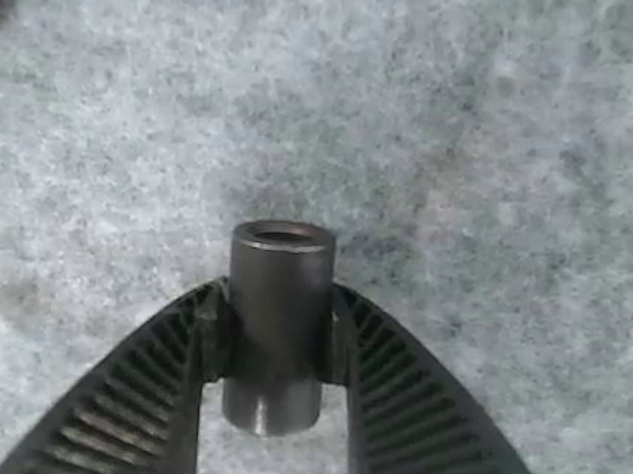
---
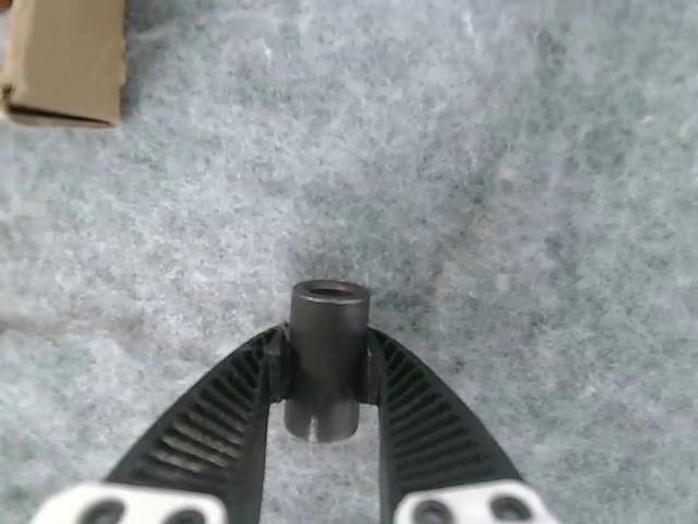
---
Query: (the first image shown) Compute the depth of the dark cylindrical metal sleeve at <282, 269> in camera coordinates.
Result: 4.4 in
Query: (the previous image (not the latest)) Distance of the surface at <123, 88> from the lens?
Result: 4.9 in
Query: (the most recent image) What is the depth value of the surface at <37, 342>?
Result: 5.3 in
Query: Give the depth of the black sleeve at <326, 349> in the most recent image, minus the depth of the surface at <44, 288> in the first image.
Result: -0.9 in
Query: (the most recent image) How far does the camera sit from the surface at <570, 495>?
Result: 5.5 in
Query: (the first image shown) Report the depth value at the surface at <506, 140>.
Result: 4.9 in
